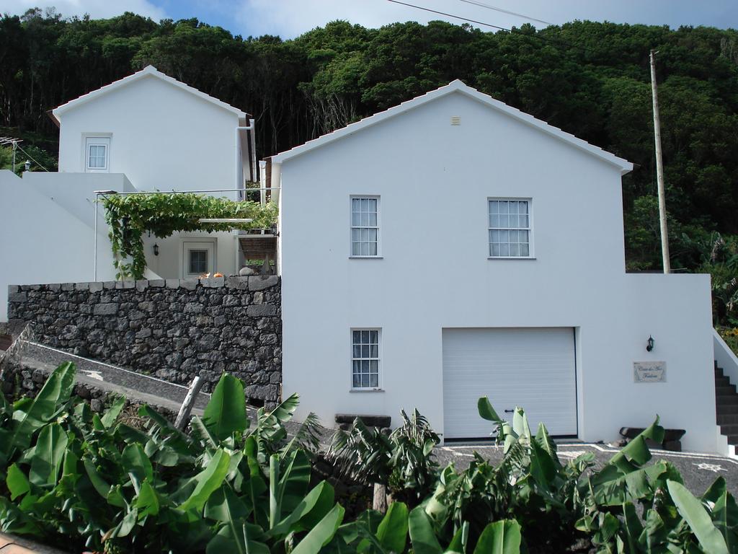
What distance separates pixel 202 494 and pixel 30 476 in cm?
217

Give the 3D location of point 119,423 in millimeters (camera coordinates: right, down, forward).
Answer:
(-2893, 1699, 7176)

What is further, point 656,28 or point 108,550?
point 656,28

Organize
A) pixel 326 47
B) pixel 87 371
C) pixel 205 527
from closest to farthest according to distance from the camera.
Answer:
pixel 205 527 < pixel 87 371 < pixel 326 47

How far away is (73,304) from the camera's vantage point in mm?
13805

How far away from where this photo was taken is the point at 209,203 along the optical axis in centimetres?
1639

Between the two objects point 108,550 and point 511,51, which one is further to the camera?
point 511,51

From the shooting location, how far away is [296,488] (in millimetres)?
6227

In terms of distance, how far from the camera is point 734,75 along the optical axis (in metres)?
39.6

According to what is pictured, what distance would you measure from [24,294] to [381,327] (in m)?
8.14

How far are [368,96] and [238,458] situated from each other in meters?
30.9

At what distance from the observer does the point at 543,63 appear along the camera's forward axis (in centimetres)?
3638

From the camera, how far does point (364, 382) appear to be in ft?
43.0

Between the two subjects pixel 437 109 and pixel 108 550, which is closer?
pixel 108 550

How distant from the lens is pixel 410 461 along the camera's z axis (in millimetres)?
7082

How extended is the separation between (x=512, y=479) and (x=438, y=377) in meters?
5.80

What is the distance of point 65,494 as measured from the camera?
582cm

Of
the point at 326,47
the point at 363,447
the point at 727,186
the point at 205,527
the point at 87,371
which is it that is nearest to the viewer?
the point at 205,527

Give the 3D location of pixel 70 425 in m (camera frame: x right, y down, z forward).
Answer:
(-3.48, 1.73, 7.24)

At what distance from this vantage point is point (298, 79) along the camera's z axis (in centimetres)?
4000

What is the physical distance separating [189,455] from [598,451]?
9067 mm

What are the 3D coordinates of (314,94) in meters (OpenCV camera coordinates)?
(-3.28, -10.98, 37.38)

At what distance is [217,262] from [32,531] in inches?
543
